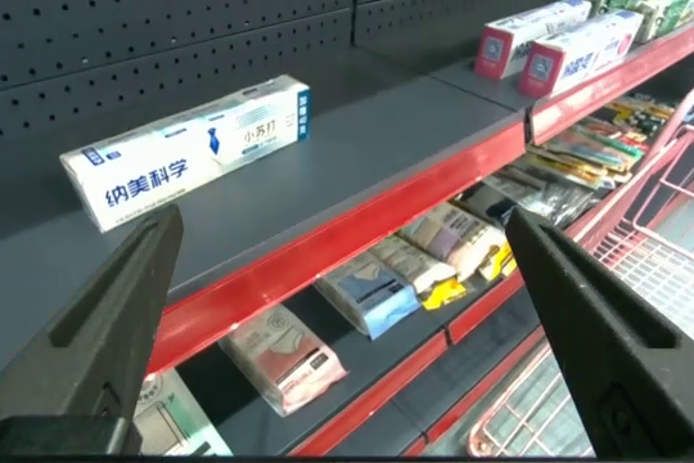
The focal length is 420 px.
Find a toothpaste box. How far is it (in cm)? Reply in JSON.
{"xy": [575, 52], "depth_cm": 44.6}
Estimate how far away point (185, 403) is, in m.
0.555
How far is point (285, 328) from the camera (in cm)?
67.3
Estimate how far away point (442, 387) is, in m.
1.034
